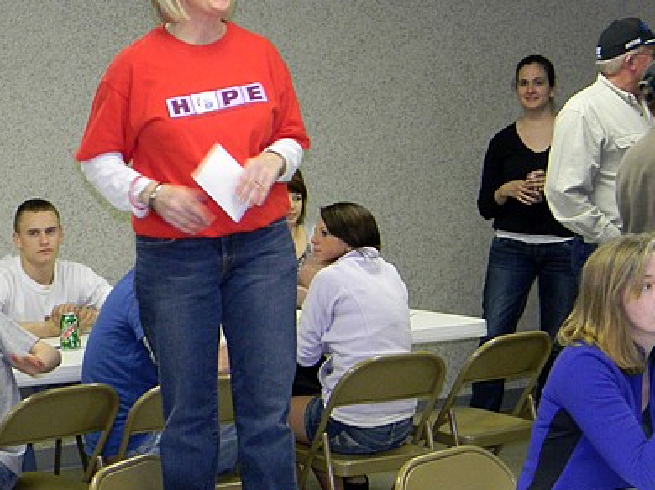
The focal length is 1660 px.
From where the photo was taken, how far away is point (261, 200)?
3.27 meters

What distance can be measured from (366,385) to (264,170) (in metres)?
1.86

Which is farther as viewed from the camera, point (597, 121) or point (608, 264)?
point (597, 121)

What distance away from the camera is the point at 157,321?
3396mm

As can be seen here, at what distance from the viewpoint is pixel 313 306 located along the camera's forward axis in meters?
5.26

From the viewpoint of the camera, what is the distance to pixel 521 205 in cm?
746

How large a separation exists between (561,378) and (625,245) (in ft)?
1.22

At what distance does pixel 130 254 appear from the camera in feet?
23.6

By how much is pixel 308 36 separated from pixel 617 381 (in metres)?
4.43

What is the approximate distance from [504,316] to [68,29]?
2.33 meters

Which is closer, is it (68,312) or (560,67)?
(68,312)

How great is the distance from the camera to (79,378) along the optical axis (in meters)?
5.26

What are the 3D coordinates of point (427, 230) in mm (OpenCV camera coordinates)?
(486, -70, 8100)

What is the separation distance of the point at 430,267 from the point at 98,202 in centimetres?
182

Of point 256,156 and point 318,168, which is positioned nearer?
point 256,156

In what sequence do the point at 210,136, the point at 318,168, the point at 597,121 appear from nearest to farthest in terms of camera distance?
the point at 210,136, the point at 597,121, the point at 318,168

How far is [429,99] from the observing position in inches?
318

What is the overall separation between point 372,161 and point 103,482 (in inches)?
181

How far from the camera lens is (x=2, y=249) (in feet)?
22.4

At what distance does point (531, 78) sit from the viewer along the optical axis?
7.57 meters

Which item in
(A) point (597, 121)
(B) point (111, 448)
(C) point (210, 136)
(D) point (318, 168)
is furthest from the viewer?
(D) point (318, 168)

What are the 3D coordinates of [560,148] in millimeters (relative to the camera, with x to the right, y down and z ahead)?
(898, -374, 6436)

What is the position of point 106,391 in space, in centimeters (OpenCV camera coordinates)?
(-62, 41, 465)
